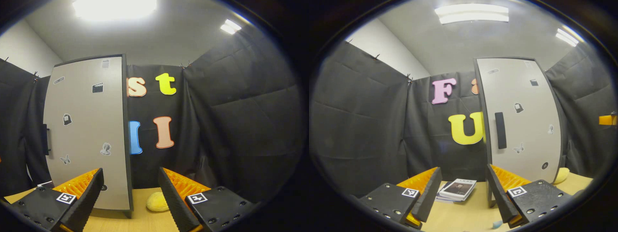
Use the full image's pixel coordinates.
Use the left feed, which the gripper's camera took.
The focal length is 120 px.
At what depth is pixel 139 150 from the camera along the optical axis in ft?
2.956

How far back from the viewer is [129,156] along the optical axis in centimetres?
36.7

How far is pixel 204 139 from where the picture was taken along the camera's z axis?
2.978 ft

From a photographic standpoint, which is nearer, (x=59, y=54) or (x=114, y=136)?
(x=114, y=136)

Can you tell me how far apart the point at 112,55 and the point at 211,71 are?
0.769 metres

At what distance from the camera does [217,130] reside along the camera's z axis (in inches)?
29.78

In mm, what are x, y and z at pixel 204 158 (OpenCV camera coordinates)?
(472, 414, 897)

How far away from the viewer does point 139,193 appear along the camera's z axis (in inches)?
26.04

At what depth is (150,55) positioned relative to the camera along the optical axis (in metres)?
1.844

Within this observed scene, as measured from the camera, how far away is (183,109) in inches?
41.88

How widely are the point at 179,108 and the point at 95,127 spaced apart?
0.847 metres

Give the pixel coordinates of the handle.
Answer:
(45,140)

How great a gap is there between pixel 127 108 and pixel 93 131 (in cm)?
15.8

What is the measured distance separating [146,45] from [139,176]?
91.10 inches

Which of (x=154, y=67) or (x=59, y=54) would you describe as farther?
(x=59, y=54)

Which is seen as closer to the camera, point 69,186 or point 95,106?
point 69,186

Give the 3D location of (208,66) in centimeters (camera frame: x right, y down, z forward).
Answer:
(49.2, -48.1, 82.6)

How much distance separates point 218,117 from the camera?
744 millimetres
